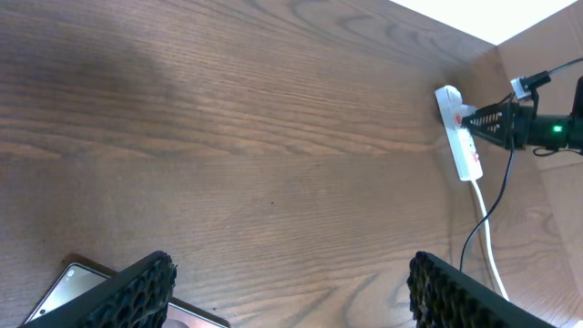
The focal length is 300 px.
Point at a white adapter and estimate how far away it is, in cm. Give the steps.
Position in the image: (454, 109)
Endpoints: (451, 86), (478, 178)
Apparent span = √((478 − 451)² + (178 − 86)²) = 96 px
True span ≈ 20.2 cm
Distance = focal length × true span / apparent span = 300 × 20.2 / 96 = 63.1 cm
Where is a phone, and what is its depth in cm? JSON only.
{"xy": [79, 278], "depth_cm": 24.3}
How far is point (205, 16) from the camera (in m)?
0.38
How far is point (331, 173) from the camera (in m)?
0.43
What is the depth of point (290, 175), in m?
0.39
